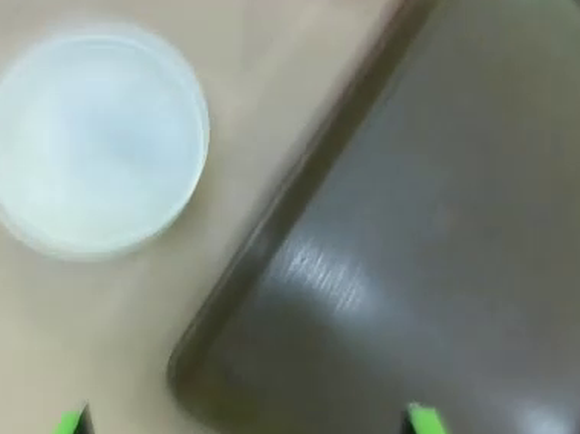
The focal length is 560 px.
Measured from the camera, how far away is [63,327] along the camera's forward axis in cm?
29.8

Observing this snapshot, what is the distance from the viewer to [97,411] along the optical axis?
0.300 metres

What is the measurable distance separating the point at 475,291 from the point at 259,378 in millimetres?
138

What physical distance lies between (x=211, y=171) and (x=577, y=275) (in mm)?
239

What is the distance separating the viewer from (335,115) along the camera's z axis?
1.022 feet

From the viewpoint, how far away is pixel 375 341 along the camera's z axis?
12.32 inches

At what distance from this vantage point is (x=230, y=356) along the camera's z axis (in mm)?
306

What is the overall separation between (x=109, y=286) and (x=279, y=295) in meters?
0.096

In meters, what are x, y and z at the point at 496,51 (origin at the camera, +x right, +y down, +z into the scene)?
(0.130, -0.105, 0.322)

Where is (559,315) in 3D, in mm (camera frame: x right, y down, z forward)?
(174, 60, 326)

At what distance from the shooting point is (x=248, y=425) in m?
0.295

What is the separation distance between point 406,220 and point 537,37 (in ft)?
0.504

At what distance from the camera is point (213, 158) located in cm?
30.5

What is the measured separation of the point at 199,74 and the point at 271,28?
1.95 inches

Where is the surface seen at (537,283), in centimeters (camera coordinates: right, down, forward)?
(15.6, 3.9, 32.4)

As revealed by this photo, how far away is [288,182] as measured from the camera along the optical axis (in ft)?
1.003

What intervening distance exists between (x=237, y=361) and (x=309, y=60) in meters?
0.177

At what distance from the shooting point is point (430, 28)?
0.318 metres
